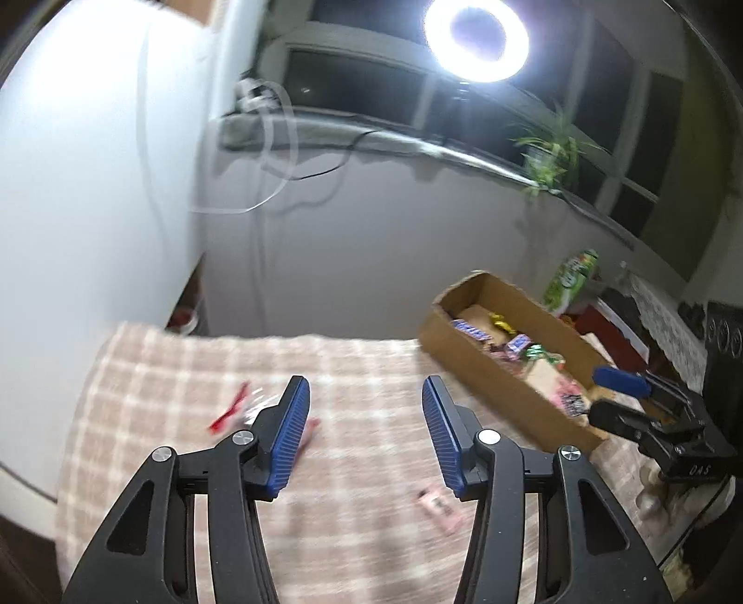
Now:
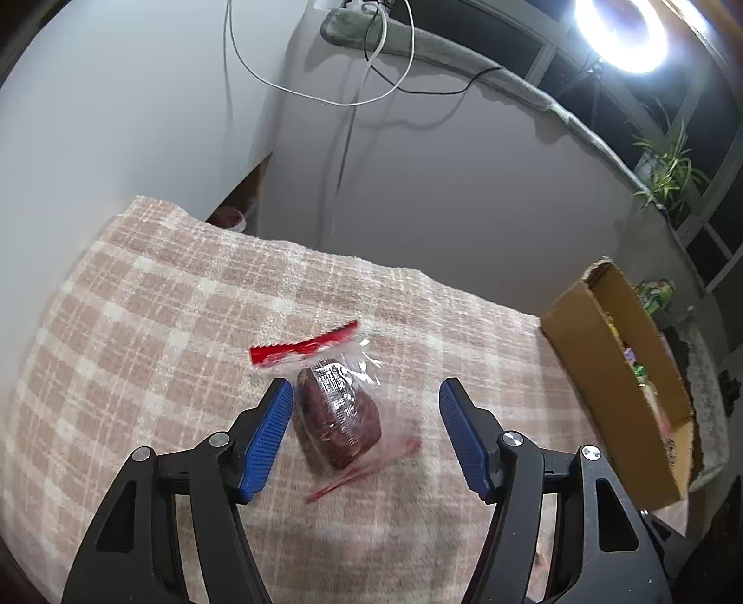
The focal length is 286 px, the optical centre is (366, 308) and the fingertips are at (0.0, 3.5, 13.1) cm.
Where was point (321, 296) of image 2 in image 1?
[251, 367]
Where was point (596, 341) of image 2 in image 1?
[457, 345]
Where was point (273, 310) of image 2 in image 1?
[225, 381]
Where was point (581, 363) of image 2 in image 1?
[460, 364]
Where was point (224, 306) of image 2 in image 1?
[197, 385]
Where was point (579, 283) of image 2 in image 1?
[430, 307]
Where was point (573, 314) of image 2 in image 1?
[435, 331]
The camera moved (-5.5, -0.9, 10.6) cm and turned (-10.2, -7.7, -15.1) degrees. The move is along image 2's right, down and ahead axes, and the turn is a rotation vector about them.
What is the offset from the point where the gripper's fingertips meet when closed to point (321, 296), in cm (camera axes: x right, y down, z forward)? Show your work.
Match in image 1: (251, 367)
Lens distortion: too large to triangulate
Estimated depth ≈ 16.9 cm
Right of the camera = (x - centre x) * depth / focal length = (321 - 366) * 16.9 / 286 = -2.7 cm
Down from the camera = (y - centre y) * depth / focal length = (296 - 308) * 16.9 / 286 = -0.7 cm
Offset = (right, down, depth) - fingertips = (-2.7, -0.7, 16.9) - (0.0, 3.5, 13.1) = (-2.7, -4.2, 3.8) cm
Between the fingers? no
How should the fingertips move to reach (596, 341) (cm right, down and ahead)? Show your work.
Match in image 1: (457, 345)
Lens distortion: too large to triangulate
Estimated depth ≈ 16.9 cm
Right of the camera ≈ 18.0 cm
Down from the camera ≈ 2.5 cm
Offset = (right, down, depth) - fingertips = (18.0, 2.5, 16.9) - (0.0, 3.5, 13.1) = (18.0, -1.0, 3.8) cm
Between the fingers? no
